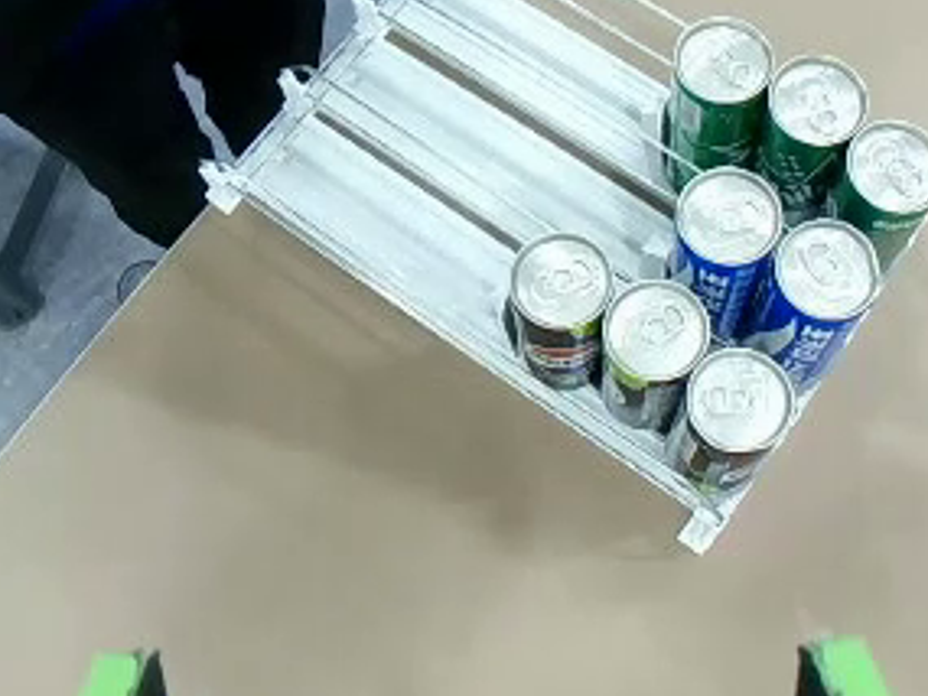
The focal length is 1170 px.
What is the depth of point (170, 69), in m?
1.015
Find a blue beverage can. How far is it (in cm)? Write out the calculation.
Position in the image: (818, 287)
Opposite edges: (770, 270), (854, 325)
Apparent size = sqrt((854 - 770)^2 + (325 - 270)^2) = 100 px
True size: about 4.9 cm
Distance = focal length * true size / apparent size = 1170 * 4.9 / 100 = 57.3 cm
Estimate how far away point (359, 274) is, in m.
0.710
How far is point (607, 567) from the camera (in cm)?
64.6
